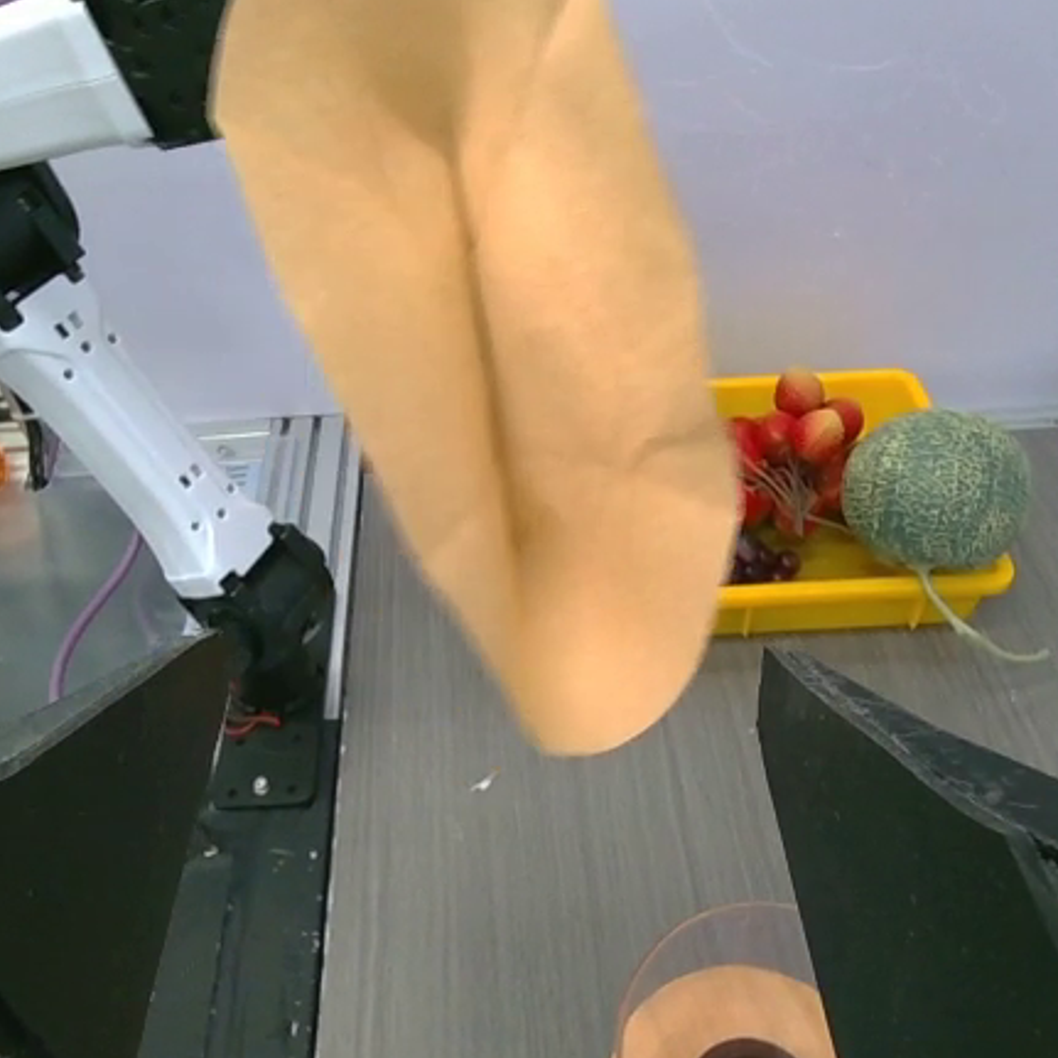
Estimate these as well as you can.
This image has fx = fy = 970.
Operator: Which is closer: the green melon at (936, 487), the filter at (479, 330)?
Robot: filter
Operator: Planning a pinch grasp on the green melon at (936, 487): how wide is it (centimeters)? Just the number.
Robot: 11.7
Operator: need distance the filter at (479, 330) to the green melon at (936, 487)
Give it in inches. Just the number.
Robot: 20.9
